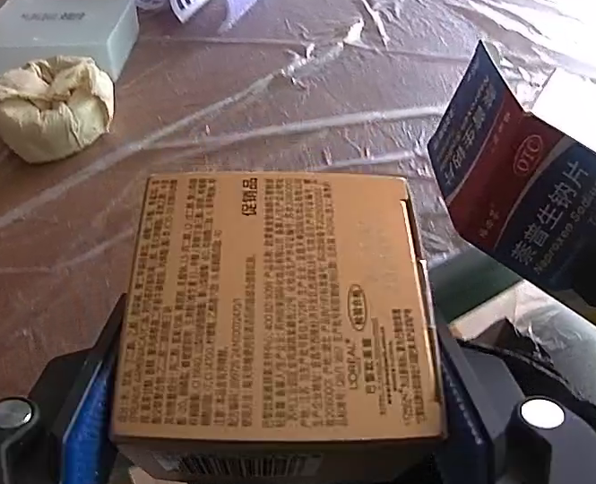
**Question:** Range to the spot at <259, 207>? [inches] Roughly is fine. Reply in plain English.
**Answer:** I'd say 4 in.

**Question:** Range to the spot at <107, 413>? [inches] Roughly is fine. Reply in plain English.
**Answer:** I'd say 3 in.

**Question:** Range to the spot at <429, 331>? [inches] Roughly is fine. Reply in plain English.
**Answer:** I'd say 4 in.

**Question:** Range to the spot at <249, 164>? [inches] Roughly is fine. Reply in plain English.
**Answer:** I'd say 9 in.

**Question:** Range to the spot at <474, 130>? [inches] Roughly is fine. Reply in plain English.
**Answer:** I'd say 6 in.

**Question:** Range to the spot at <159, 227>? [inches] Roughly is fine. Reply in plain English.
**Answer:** I'd say 4 in.

